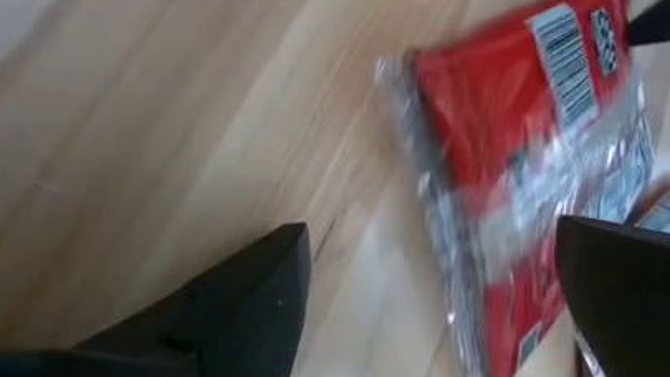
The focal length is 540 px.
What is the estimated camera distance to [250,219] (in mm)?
112

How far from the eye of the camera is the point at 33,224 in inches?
3.49

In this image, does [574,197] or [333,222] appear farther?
[574,197]

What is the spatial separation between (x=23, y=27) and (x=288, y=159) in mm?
53

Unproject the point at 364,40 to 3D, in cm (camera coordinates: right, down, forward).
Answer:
(0.8, -3.7, 13.0)

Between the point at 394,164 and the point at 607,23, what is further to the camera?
the point at 607,23

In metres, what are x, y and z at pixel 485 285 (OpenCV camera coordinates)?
(0.042, 0.026, 0.146)

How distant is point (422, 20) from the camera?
143mm

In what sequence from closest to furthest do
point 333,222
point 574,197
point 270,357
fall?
point 270,357, point 333,222, point 574,197

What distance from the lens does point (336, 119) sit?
0.126m

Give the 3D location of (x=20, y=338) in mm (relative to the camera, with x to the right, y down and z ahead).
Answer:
(-48, 23, 89)

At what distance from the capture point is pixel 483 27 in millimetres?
160

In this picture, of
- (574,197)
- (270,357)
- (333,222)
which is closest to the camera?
(270,357)

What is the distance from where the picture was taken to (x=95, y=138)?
0.093 meters

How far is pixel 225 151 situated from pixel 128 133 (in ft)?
0.062

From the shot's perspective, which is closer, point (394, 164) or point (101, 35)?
point (101, 35)

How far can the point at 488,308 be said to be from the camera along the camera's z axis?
14.8cm

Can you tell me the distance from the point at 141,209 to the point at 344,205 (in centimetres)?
4.7

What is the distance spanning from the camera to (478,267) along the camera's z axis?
144 millimetres

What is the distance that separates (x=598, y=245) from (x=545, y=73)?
95 mm

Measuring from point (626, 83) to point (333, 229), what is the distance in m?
0.156

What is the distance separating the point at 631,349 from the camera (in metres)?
0.076

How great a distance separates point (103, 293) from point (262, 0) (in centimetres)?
6.4
